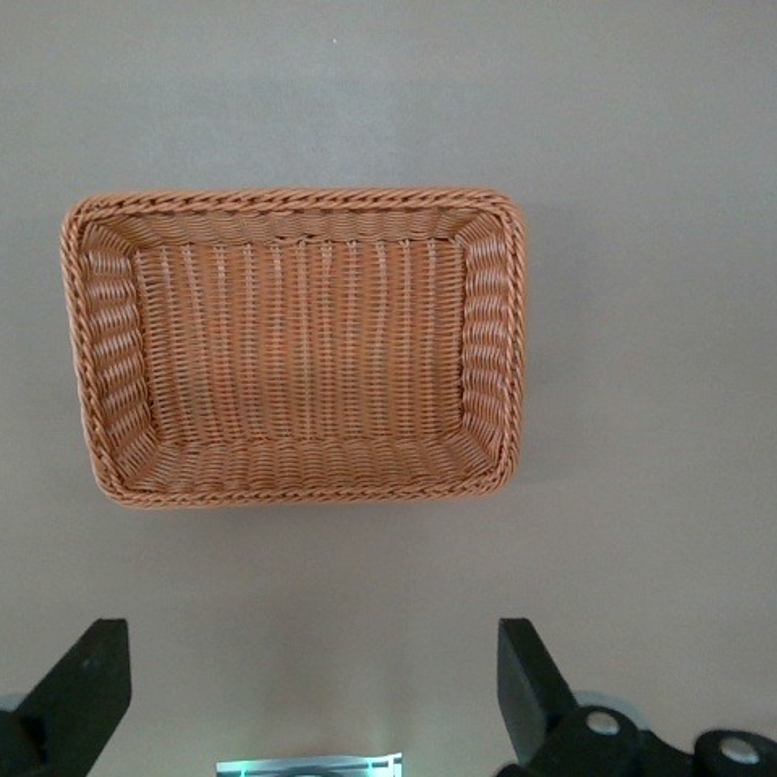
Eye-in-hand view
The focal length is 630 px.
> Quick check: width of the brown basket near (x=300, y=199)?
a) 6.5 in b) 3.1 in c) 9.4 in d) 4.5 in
c)
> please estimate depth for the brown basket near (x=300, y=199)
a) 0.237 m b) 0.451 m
b)
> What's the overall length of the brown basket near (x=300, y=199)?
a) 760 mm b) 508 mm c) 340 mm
c)
